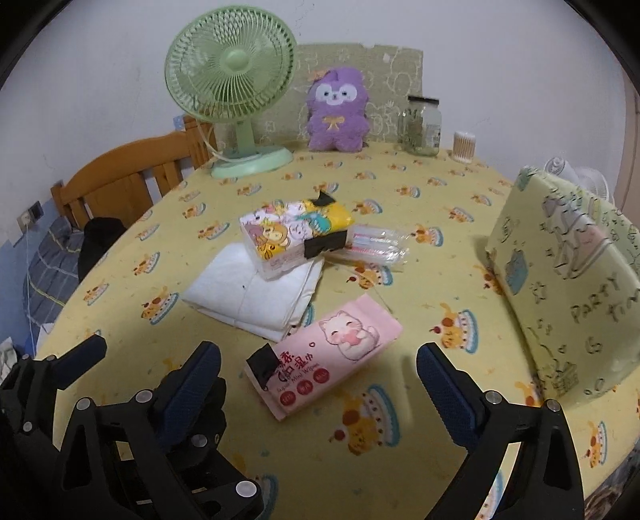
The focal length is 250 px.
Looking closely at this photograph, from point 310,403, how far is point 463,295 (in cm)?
13.8

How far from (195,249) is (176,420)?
0.673ft

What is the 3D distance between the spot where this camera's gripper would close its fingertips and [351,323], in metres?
0.03

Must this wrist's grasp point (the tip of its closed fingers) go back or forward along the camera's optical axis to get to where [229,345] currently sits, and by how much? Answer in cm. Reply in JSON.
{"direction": "forward", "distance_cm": 2.1}

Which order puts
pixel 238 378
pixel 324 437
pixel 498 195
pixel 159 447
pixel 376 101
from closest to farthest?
pixel 159 447, pixel 324 437, pixel 238 378, pixel 498 195, pixel 376 101

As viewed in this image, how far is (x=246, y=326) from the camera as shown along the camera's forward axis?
154 millimetres

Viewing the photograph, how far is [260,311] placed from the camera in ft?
0.49

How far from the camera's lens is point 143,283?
0.20 metres

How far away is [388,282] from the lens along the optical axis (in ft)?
0.61

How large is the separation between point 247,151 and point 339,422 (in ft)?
1.58

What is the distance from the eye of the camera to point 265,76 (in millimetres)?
287

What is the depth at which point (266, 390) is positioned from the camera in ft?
0.40

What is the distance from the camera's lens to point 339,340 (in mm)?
138

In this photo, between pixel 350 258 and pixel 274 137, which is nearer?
pixel 350 258

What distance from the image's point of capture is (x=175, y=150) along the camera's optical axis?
556mm

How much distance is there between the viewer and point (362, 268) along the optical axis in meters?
0.20

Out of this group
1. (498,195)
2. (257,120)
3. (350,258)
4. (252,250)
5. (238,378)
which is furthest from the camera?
(257,120)

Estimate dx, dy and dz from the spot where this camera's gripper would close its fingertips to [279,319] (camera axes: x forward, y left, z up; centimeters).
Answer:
(1.7, 2.5, 1.0)

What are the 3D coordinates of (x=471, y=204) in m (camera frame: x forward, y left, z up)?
(0.286, -0.214, 0.099)

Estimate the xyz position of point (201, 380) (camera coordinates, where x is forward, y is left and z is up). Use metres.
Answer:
(0.088, 0.049, -0.044)

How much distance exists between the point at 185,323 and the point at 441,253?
0.745ft

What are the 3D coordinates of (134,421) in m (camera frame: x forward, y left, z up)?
(0.052, 0.059, -0.047)

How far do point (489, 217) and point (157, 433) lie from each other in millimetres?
368

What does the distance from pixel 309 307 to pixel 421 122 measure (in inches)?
19.06

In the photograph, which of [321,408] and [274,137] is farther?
[274,137]

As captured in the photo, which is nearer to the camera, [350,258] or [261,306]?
[261,306]

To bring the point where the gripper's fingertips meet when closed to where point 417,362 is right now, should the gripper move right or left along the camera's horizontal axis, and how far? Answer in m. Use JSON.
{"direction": "right", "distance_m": 0.049}
